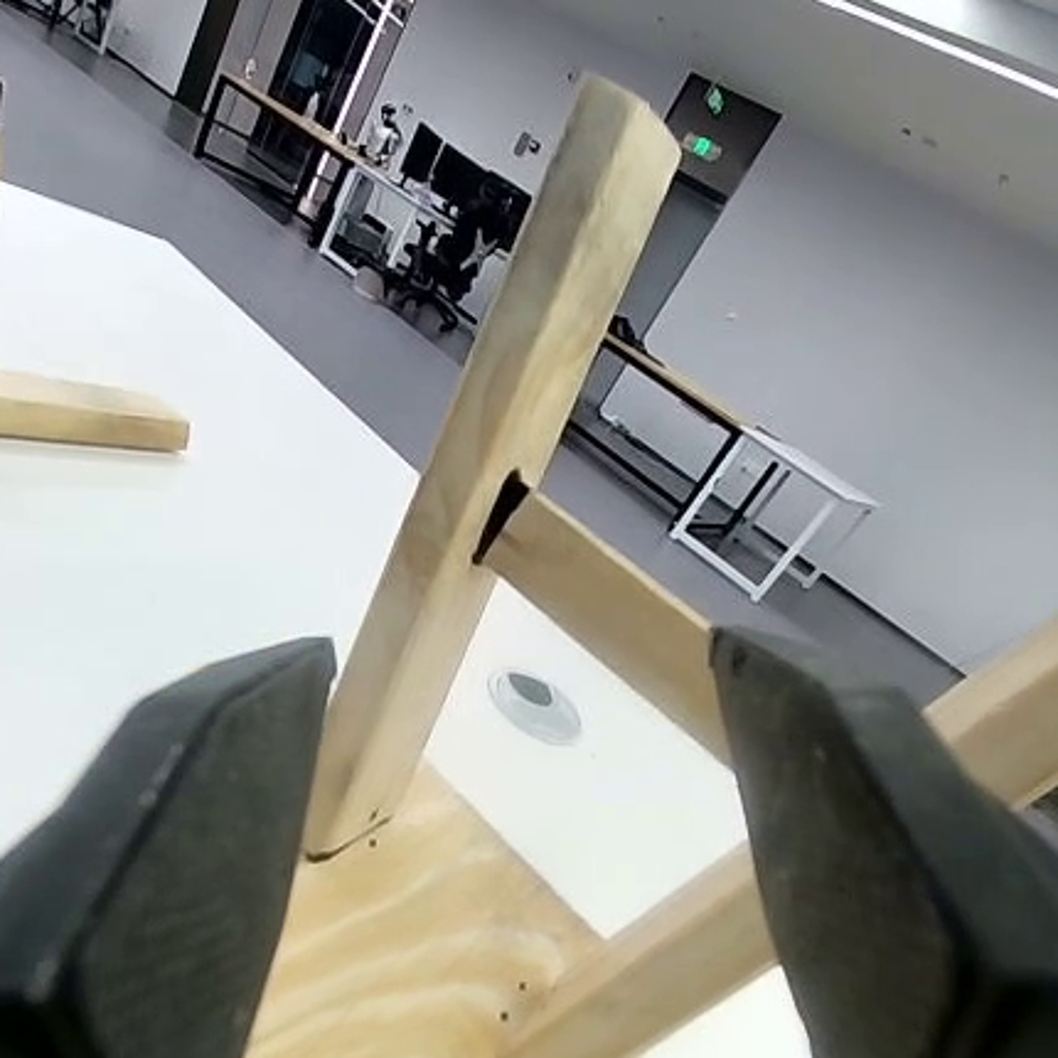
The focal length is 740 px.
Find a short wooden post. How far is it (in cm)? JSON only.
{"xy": [613, 166], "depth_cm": 14.8}
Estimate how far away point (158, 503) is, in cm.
34.2
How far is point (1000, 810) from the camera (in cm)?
6.2
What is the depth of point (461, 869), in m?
0.245
